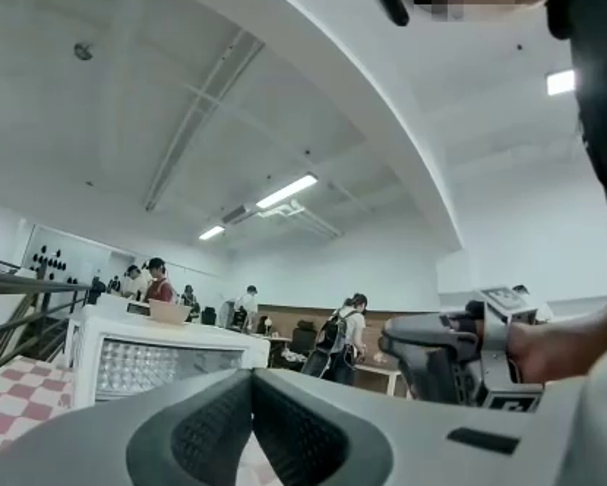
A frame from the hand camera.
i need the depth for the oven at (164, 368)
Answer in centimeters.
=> 50.5 centimeters.
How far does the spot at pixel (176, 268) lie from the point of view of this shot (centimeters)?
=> 509.2 centimeters.
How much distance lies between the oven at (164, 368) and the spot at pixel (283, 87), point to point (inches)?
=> 109.4 inches.
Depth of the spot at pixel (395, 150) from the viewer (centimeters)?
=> 136.4 centimeters.
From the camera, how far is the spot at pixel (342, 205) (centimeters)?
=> 402.3 centimeters.
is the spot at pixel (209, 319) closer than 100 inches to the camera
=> No.
